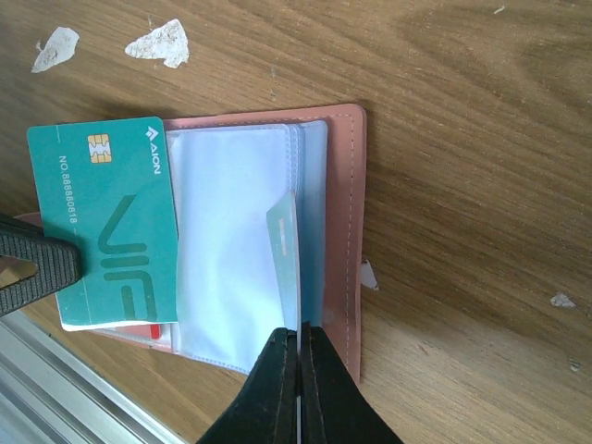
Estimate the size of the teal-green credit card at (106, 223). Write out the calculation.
Physical size ≈ 8.4 cm
Edge pixels: (95, 122), (118, 324)
Size in the image = √((118 − 95)² + (324 − 122)²) = 203 px
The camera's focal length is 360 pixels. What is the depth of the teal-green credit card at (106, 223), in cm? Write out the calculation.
Depth = focal length × physical size ÷ size in the image = 360 × 8.4 ÷ 203 = 14.9 cm
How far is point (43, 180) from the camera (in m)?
0.143
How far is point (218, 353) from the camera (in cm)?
15.0
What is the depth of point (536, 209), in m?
0.104
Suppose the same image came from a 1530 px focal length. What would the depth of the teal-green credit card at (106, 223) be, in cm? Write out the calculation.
Depth = focal length × physical size ÷ size in the image = 1530 × 8.4 ÷ 203 = 63.3 cm
